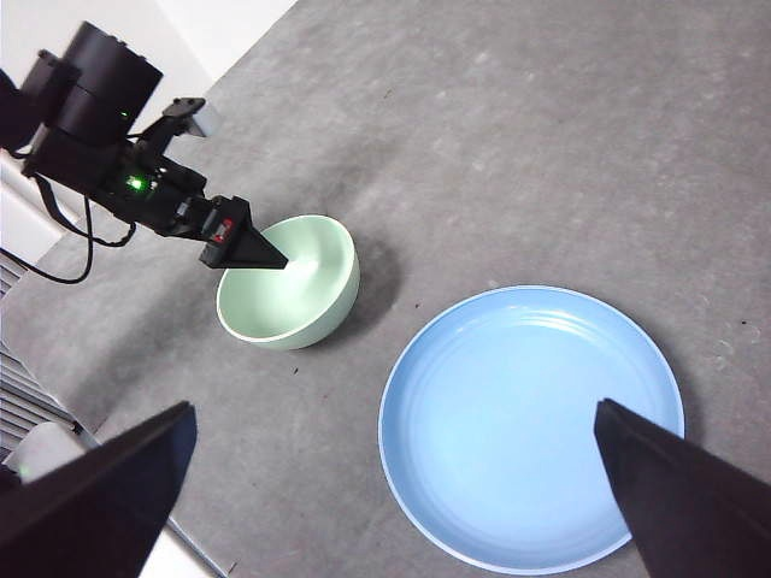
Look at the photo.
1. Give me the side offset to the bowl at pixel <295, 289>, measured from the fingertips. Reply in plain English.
In the left-right direction, the bowl at pixel <295, 289> is displaced from the claw by 97 millimeters to the left.
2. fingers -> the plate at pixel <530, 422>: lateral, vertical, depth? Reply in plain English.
Using the gripper's own axes, the move from the fingertips to the plate at pixel <530, 422> is 93 millimeters to the right, 151 millimeters down and 213 millimeters forward.
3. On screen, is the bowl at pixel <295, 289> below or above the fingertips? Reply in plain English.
The bowl at pixel <295, 289> appears above the fingertips in the photo.
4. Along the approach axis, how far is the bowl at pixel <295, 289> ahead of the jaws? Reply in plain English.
Only counting the approach direction, the bowl at pixel <295, 289> is forward of the fingertip plane by 387 millimeters.
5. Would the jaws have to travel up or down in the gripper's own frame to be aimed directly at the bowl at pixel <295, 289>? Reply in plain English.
For pointing at the bowl at pixel <295, 289>, the required vertical shift in gripper coordinates is down.
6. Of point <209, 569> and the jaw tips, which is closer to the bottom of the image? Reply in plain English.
Point <209, 569> is closer to the bottom edge than the jaw tips.
